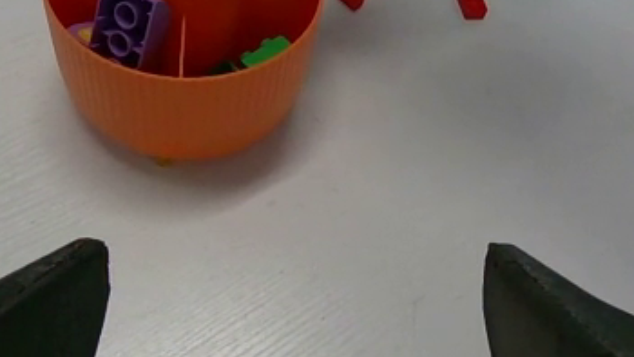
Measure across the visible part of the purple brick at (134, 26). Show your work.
True size ≈ 3.7 cm
Opposite edges: (96, 10), (163, 39)
Size in pixels = √((163 − 96)² + (39 − 10)²) = 73 px
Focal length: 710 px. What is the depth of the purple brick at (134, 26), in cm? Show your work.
Depth = focal length × true size ÷ size in pixels = 710 × 3.7 ÷ 73 = 36.0 cm
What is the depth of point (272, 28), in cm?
40.6
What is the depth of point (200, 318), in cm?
37.9
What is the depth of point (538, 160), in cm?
47.3
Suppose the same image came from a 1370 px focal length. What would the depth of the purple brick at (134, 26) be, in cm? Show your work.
Depth = focal length × true size ÷ size in pixels = 1370 × 3.7 ÷ 73 = 69.4 cm
